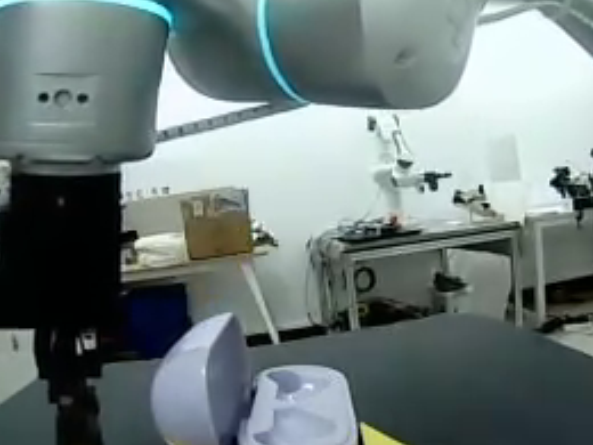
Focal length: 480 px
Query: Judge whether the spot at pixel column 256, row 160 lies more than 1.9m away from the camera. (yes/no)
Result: yes
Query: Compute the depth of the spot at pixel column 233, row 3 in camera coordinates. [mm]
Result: 220mm
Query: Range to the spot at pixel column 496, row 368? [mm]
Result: 462mm
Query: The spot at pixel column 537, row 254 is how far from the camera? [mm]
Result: 2820mm
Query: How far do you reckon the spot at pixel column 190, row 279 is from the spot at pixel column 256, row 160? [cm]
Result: 87.3cm
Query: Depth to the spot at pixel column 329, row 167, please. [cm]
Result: 311.9cm
